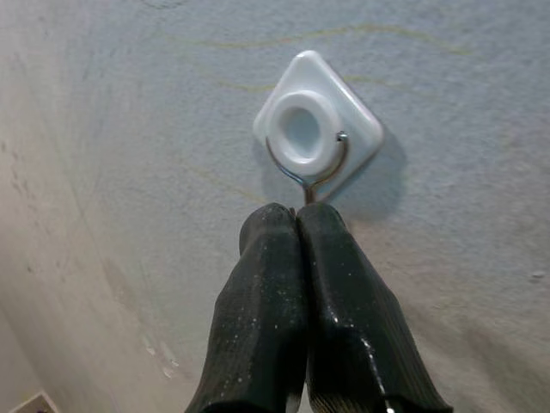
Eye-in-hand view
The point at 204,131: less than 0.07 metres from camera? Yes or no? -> no
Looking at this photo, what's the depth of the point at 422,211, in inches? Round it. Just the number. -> 4
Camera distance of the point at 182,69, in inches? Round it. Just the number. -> 6
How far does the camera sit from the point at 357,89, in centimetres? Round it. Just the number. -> 10
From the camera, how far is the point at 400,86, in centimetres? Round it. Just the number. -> 10
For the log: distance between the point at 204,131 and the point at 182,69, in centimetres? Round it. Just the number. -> 3
